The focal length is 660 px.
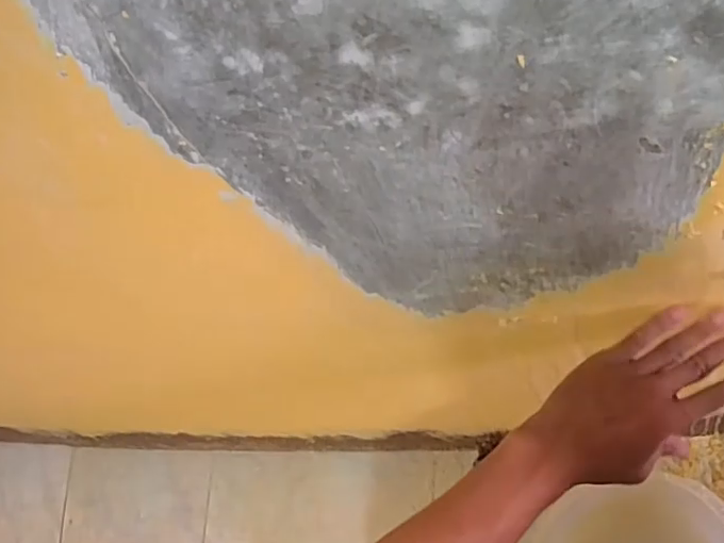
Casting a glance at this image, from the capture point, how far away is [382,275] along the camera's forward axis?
45.7cm

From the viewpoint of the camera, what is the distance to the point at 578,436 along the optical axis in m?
0.396

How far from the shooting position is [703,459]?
0.686 m

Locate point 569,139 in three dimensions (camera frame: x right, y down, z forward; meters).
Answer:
(0.099, -0.067, 0.308)

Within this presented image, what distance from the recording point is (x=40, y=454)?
1264 millimetres

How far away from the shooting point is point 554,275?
0.424m

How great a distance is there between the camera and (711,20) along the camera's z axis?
0.734ft

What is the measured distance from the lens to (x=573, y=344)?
1.692 ft

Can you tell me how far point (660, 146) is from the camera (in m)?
0.297

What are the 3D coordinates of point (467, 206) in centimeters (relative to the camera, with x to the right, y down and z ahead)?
(6.0, -3.7, 37.3)

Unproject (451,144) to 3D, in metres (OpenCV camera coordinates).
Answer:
(0.043, -0.064, 0.327)

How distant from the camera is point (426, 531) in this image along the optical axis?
14.74 inches
